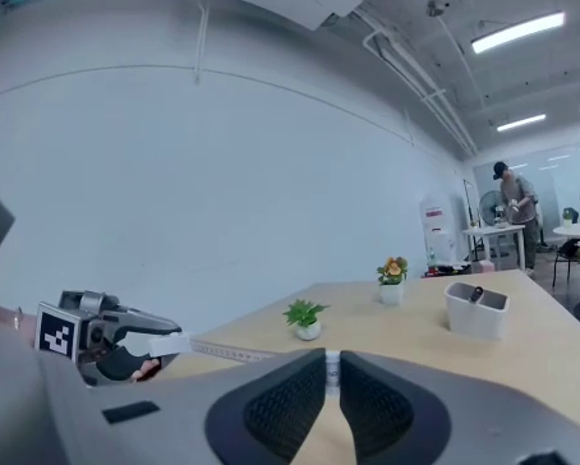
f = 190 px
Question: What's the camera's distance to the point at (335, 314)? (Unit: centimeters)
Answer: ~56.4 centimeters

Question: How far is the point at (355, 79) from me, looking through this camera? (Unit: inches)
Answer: ~76.2 inches

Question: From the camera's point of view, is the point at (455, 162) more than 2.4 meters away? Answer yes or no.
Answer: yes

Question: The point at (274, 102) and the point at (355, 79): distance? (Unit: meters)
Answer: ~1.423 meters

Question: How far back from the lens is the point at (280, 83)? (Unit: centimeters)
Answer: ~135.1 centimeters

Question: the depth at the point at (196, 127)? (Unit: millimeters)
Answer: ~1008 millimeters

